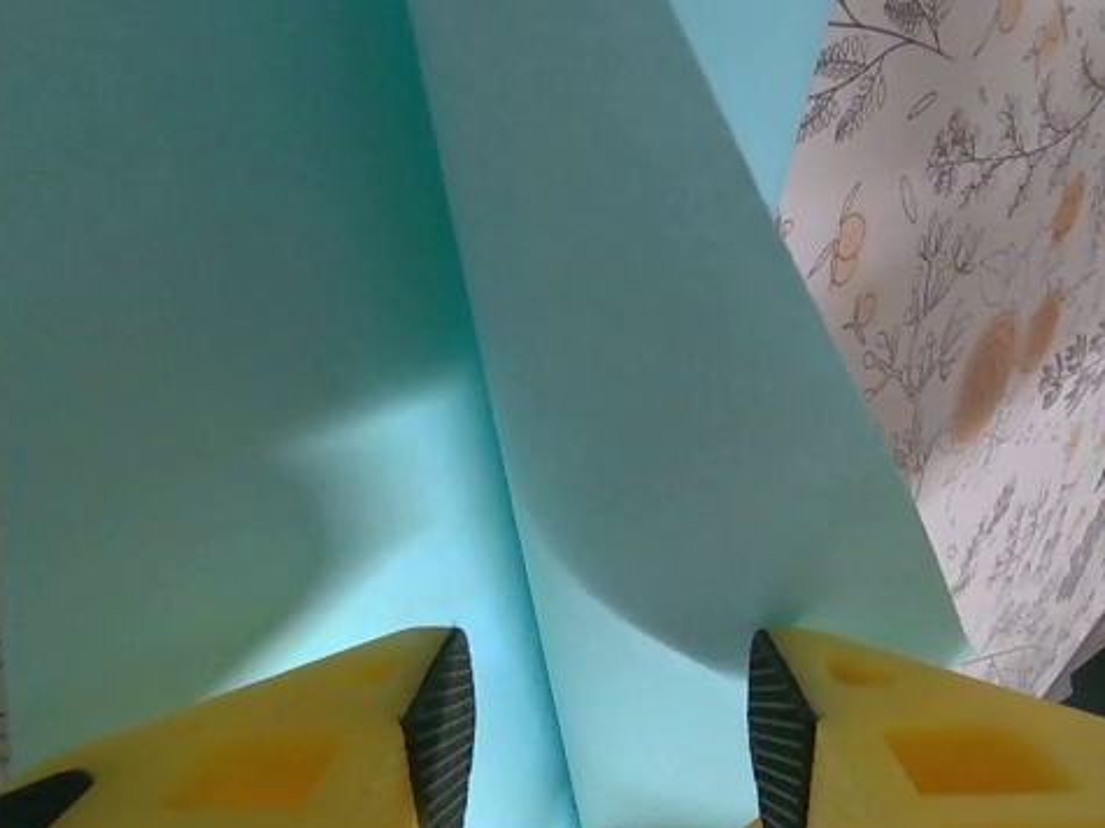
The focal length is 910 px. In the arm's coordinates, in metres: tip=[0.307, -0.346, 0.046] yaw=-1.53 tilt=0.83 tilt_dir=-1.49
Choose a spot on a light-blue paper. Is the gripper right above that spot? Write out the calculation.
Light-blue paper: pixel (264, 464)
Spot straight below the gripper: (439, 554)
Gap right in the picture ≈ -0.019 m
Gap up in the picture ≈ 0.023 m
Picture right, in the arm's axes = (cos(yaw), sin(yaw)) = (cos(-1.53), sin(-1.53)) = (0.041, -0.999)
Picture up, in the arm's axes = (-sin(yaw), cos(yaw)) = (0.999, 0.041)
Move = gap right × picture right + gap up × picture up = -0.019 × (0.041, -0.999) + 0.023 × (0.999, 0.041) = (0.022, 0.020) m
New position = tip + move = (0.307, -0.346) + (0.022, 0.020) = (0.329, -0.326) m
Length of the move = √(0.022² + 0.020²) = 0.030 m
Lined up (within 0.02 m)? 0.030 ≥ 0.02, so no
